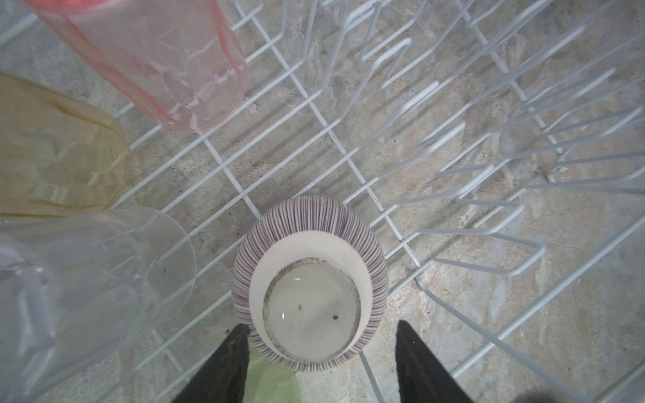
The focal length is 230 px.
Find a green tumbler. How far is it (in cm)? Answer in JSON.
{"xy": [272, 376], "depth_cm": 15.9}
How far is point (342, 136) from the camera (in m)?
0.201
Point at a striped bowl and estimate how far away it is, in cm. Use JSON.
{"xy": [310, 279], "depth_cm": 11.3}
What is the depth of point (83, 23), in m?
0.091
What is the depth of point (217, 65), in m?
0.139
